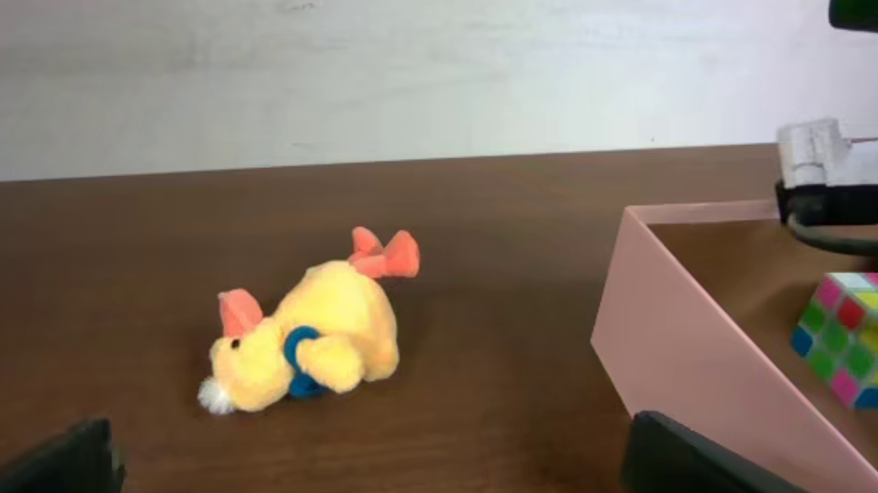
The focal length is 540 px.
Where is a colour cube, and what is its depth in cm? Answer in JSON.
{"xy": [847, 332], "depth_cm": 30.0}
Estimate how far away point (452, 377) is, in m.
0.336
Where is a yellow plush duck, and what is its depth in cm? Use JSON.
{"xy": [296, 352], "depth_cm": 29.8}
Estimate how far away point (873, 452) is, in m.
0.277
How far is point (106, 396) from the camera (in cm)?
33.1
